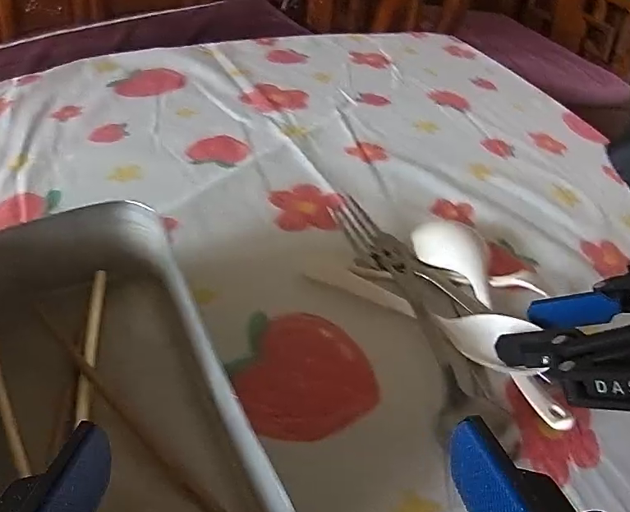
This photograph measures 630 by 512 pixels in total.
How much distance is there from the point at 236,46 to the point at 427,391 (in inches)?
19.76

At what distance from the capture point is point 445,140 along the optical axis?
0.459 metres

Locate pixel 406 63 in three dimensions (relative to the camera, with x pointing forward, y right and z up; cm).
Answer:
(60.6, 11.8, 24.5)

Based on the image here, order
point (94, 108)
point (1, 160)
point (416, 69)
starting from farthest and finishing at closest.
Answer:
point (416, 69) > point (94, 108) > point (1, 160)

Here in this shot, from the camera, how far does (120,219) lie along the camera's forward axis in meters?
0.257

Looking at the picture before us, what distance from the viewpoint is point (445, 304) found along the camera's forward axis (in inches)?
11.80

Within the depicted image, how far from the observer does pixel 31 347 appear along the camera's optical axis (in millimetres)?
239

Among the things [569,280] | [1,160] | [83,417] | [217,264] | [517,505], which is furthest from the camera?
[1,160]

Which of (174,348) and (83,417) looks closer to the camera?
(83,417)

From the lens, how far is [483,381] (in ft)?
0.855

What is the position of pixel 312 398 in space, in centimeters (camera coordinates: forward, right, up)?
(24.2, -0.1, -7.0)

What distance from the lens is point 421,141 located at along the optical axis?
449 mm

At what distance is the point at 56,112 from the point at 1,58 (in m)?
0.614

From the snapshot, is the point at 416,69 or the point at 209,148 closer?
the point at 209,148

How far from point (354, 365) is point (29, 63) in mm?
899

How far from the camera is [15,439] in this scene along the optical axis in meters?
0.196

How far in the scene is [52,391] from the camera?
8.77 inches

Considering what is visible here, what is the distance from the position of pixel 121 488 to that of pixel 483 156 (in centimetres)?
40.1

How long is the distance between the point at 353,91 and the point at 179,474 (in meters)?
0.426

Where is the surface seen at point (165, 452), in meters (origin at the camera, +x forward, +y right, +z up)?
(0.209, -0.067, -0.088)

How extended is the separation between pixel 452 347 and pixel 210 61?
43.7cm

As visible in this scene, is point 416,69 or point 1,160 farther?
point 416,69

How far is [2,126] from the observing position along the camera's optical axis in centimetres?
41.6
